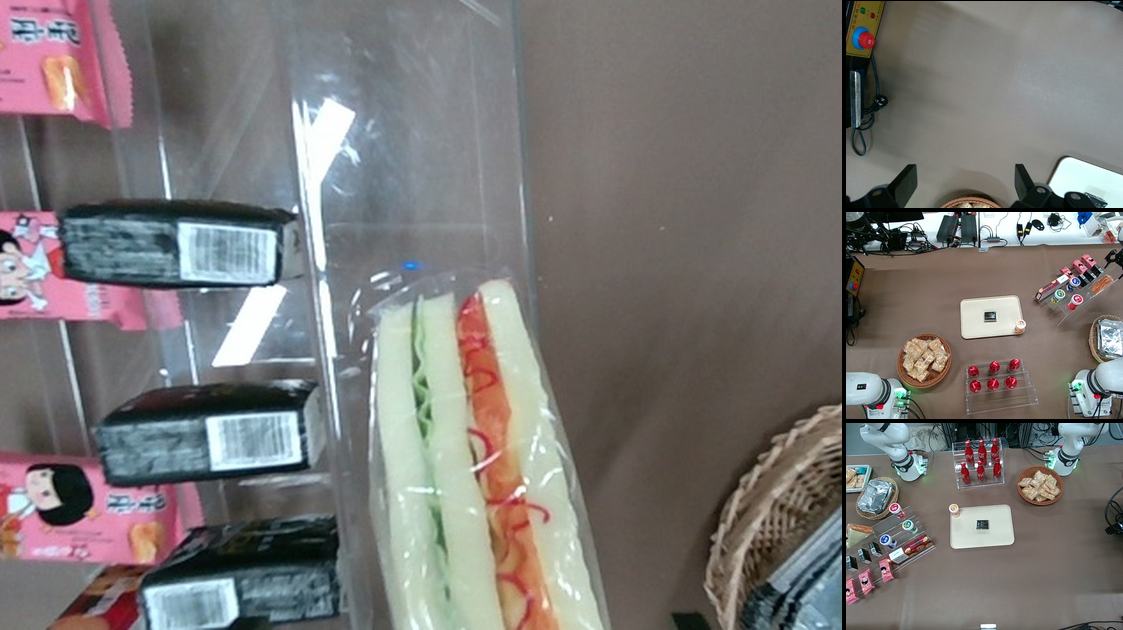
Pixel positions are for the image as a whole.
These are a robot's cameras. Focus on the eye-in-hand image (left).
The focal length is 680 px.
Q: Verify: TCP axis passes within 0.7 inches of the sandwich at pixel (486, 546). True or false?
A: true
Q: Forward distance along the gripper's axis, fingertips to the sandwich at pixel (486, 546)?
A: Looks like 0.028 metres.
